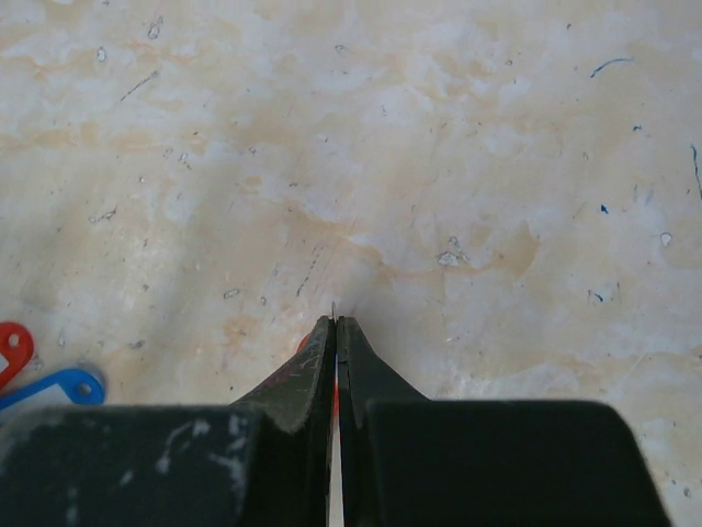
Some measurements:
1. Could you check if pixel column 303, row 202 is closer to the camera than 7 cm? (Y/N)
N
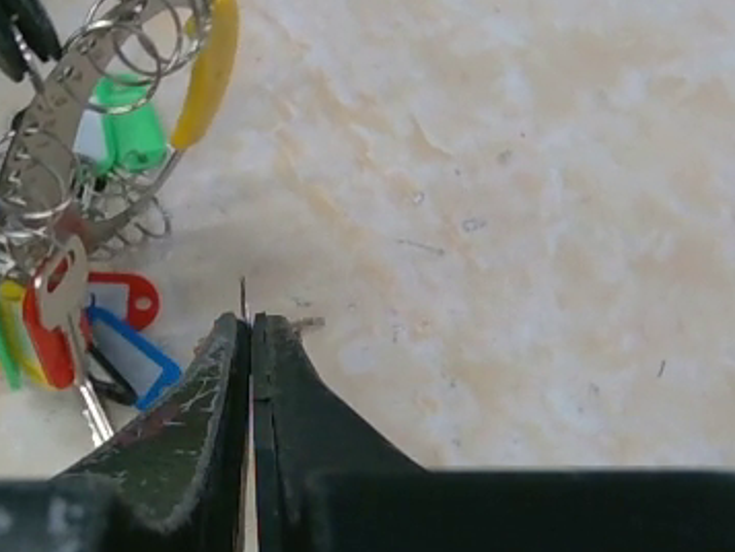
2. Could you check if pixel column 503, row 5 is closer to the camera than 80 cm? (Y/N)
Y
